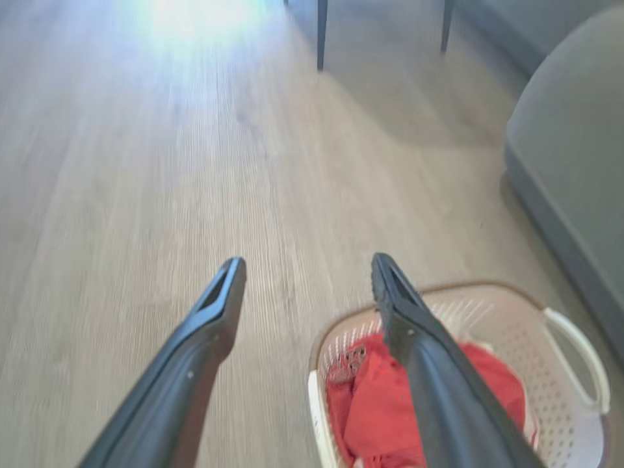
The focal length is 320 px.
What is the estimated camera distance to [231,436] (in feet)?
1.492

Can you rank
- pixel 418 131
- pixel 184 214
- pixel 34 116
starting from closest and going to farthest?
pixel 184 214 < pixel 418 131 < pixel 34 116

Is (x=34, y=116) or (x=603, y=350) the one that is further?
(x=34, y=116)

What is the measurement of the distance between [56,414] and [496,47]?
4.426 ft

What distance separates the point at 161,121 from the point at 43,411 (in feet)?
2.204

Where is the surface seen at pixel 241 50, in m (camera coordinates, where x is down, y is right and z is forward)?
(-0.593, -0.227, 0.999)

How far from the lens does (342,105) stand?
2.752 ft

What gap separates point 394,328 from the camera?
0.085 meters

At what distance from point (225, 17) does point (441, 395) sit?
1377mm

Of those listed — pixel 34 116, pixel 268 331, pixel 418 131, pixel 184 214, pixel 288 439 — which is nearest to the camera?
pixel 288 439

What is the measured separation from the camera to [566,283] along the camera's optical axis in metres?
0.552

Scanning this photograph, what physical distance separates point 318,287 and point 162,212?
0.375 m

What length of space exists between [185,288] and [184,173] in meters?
0.287

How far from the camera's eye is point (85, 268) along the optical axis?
613mm

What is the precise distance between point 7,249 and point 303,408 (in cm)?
67.6

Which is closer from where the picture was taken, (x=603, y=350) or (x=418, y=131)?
(x=603, y=350)

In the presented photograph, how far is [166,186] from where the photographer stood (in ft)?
2.344

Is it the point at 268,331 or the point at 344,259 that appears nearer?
the point at 268,331

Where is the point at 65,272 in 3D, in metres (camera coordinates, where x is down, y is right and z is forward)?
(0.074, -0.475, 0.611)

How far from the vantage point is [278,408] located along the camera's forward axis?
0.471 meters

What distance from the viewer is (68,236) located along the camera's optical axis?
2.144ft

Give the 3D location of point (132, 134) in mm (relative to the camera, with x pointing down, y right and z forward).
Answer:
(-257, -460, 809)

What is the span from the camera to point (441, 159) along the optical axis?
28.50 inches
